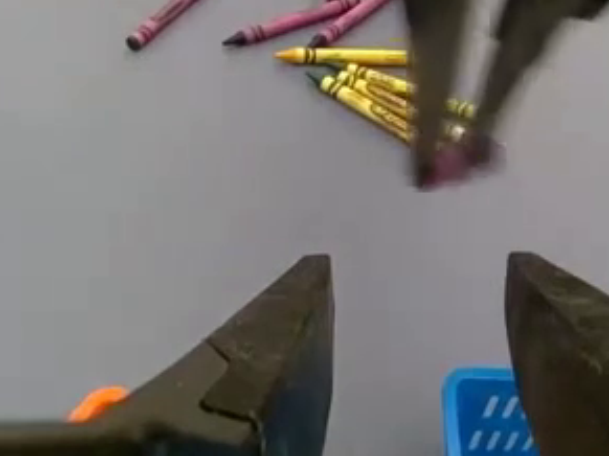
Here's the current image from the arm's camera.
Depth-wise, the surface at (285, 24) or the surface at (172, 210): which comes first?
surface at (172, 210)
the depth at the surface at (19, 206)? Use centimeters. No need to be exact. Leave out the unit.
33
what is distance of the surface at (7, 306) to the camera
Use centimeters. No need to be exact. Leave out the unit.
30
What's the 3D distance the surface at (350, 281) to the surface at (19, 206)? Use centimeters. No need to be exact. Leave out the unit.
16
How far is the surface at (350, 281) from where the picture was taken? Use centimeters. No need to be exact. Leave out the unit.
31
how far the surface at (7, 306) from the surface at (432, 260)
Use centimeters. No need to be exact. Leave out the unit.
19
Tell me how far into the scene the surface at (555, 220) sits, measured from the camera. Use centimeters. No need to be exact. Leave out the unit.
34
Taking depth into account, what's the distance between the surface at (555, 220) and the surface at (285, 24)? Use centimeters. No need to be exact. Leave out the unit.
19
